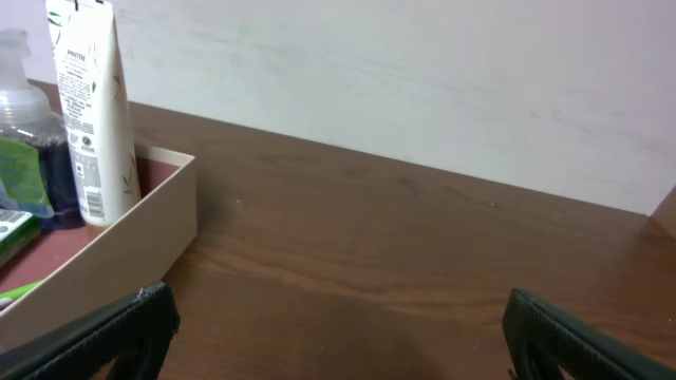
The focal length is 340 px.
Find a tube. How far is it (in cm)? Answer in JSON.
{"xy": [90, 77], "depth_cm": 24.3}
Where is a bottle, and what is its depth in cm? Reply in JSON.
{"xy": [38, 191], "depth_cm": 29.7}
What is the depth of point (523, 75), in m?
0.527
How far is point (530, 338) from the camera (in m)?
0.081
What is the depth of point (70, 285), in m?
0.192
